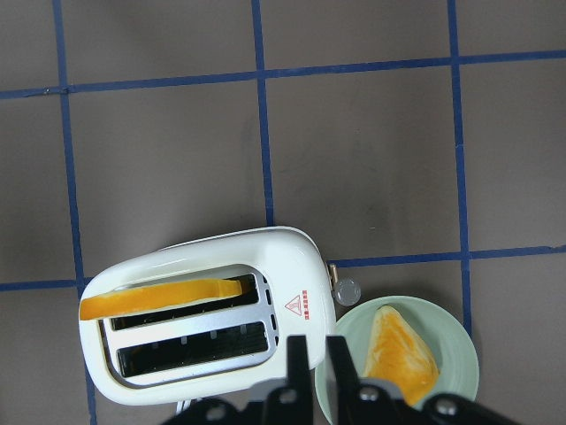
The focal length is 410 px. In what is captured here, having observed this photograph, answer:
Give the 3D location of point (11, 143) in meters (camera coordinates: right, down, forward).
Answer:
(-0.344, -0.082, 0.504)

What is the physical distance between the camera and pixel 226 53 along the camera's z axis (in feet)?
1.637

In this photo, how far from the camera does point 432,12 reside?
0.496 metres

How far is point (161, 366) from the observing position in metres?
0.371

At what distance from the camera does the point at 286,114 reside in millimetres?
504

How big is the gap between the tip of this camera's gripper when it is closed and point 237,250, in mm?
202

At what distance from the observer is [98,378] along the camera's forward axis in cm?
35.0

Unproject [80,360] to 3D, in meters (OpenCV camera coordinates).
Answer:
(-0.266, 0.194, 0.522)

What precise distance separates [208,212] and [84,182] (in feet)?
0.518

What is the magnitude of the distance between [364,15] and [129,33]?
288 millimetres

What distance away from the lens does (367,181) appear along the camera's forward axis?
50.9cm

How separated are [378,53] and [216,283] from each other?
354mm

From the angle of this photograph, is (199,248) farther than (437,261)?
No

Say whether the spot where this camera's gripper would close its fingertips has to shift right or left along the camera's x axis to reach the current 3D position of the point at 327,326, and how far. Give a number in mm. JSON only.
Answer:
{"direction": "right", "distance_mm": 23}

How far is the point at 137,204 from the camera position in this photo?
20.05 inches

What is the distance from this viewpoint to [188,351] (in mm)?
386

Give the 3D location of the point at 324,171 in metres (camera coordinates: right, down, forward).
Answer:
(0.044, -0.048, 0.508)

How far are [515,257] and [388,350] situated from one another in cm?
20.2

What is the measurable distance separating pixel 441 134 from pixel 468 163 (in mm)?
49

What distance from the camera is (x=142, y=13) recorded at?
496 millimetres

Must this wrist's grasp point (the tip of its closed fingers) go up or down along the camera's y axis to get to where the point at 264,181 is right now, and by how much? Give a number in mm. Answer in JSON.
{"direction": "up", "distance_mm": 96}

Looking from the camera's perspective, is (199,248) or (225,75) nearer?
(199,248)

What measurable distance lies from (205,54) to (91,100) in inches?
5.97

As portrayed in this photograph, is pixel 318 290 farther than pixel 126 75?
No

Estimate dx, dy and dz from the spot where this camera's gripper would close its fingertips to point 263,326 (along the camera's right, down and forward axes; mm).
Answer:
(-33, 44, 207)
